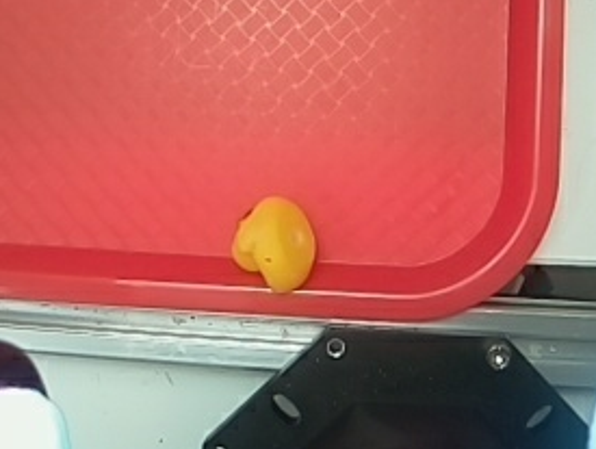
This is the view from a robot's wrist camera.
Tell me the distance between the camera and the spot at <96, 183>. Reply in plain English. The picture puts the spot at <96, 183> at a depth of 29.3 centimetres.
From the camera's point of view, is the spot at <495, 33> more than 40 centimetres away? No.
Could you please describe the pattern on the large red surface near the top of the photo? A woven, criss-cross pattern
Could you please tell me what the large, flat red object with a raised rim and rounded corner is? It is a tray.
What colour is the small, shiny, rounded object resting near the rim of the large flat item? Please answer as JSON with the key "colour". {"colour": "yellow"}
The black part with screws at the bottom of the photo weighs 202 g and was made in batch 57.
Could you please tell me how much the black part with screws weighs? The black part with screws weighs 202 g.
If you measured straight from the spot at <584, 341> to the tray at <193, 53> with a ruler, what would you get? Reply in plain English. The distance from the spot at <584, 341> to the tray at <193, 53> is 19.7 centimetres.
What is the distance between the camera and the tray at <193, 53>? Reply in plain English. The z-distance from the camera to the tray at <193, 53> is 28.7 centimetres.
